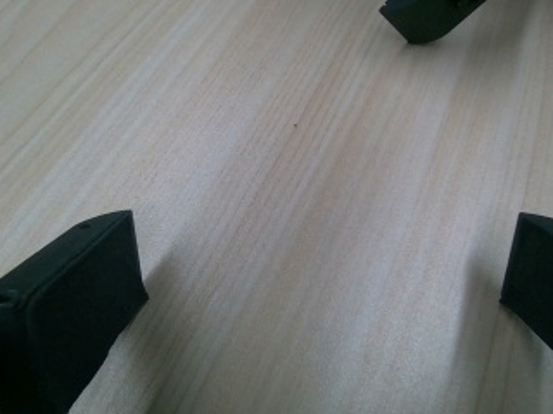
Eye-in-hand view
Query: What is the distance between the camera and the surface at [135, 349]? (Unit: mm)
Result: 92 mm
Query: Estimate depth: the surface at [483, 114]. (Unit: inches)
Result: 4.8 in
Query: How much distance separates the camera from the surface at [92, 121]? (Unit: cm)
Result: 12.4 cm
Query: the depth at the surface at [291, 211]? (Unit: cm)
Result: 10.8 cm
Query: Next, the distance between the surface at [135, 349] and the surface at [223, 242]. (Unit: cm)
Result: 3.4 cm
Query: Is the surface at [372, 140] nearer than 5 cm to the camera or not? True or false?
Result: False
